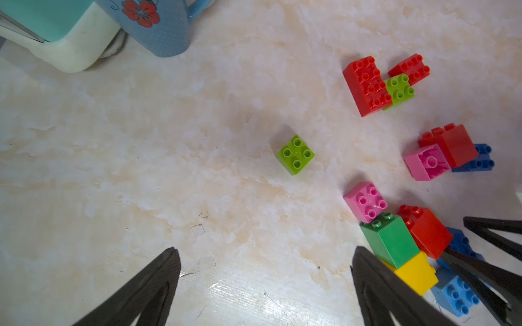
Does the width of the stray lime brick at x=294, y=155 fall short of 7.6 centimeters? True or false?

True

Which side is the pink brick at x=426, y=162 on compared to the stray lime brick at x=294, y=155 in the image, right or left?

right

